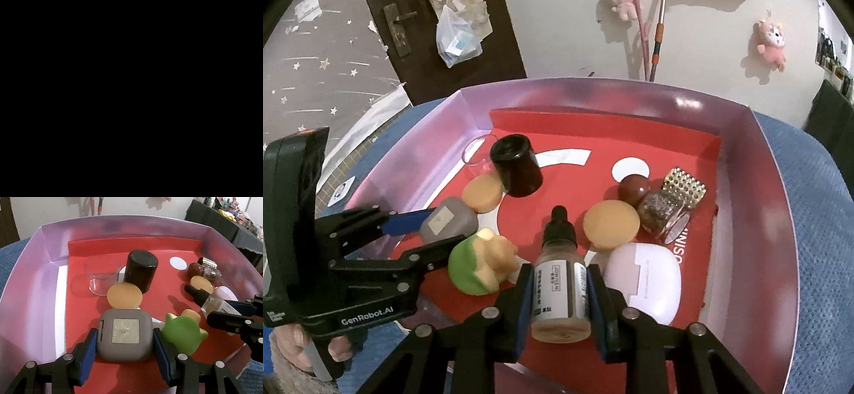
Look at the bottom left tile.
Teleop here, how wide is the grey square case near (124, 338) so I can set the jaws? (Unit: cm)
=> 4.6 cm
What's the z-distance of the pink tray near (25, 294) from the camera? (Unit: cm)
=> 10.4 cm
